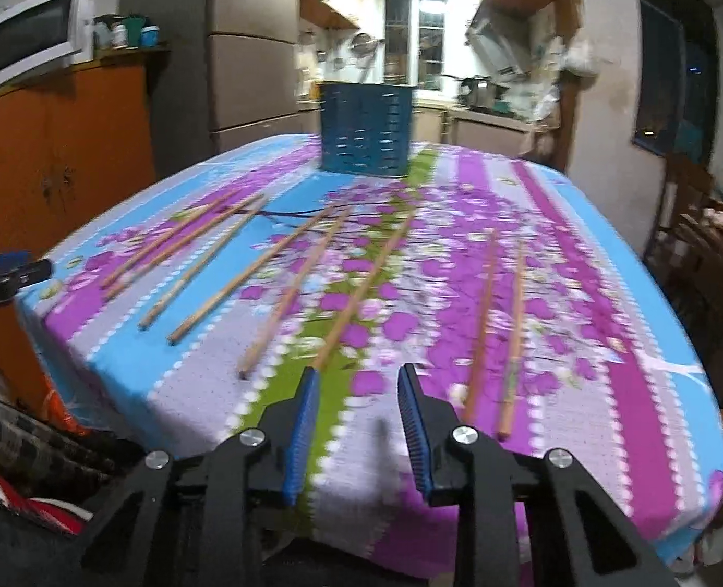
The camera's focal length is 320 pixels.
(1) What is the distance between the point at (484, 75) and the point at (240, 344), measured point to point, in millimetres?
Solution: About 3636 mm apart.
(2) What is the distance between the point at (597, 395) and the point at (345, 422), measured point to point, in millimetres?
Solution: About 150 mm apart.
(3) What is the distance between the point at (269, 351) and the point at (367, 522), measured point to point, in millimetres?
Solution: About 109 mm apart.
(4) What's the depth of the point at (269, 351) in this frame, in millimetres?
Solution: The camera is 179 mm from the point at (269, 351).
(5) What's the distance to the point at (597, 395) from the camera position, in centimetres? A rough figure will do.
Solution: It's roughly 15 cm from the lens.
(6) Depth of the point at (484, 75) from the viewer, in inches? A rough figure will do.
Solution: I'd estimate 103 in.
